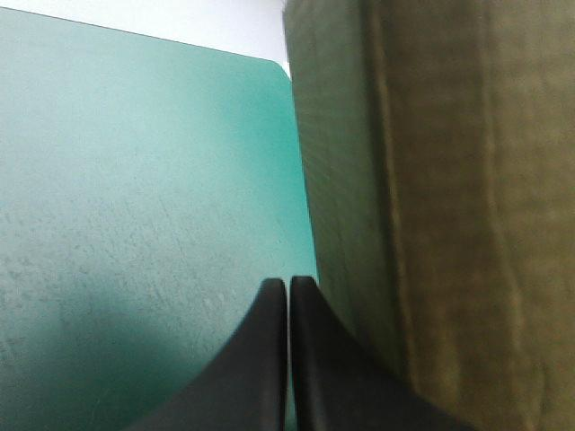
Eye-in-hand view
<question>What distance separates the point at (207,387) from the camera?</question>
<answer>I'd say 69 millimeters.</answer>
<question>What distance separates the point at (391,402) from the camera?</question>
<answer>I'd say 64 millimeters.</answer>
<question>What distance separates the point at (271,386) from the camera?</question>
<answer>I'd say 70 millimeters.</answer>
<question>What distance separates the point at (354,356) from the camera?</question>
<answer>I'd say 78 millimeters.</answer>
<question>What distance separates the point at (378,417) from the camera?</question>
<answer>I'd say 60 millimeters.</answer>
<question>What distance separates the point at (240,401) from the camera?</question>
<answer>I'd say 65 millimeters.</answer>
